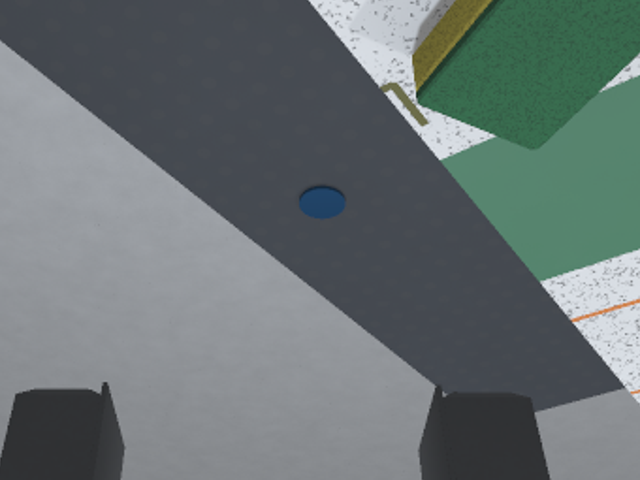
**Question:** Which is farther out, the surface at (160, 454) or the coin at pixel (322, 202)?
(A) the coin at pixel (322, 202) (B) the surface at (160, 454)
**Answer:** (B) the surface at (160, 454)

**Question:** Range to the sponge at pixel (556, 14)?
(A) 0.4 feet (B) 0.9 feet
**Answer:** (B) 0.9 feet

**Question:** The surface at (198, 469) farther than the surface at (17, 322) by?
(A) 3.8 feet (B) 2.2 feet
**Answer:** (B) 2.2 feet

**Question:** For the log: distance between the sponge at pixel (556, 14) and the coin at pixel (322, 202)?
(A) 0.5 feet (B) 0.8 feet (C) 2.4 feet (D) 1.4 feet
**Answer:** (A) 0.5 feet

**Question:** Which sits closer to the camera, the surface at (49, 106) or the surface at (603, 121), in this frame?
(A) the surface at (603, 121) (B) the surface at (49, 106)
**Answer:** (A) the surface at (603, 121)

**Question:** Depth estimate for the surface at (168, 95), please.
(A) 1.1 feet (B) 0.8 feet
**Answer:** (A) 1.1 feet

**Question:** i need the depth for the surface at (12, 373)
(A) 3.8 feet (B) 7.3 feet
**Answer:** (B) 7.3 feet

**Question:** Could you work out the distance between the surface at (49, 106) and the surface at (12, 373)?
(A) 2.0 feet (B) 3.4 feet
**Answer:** (B) 3.4 feet

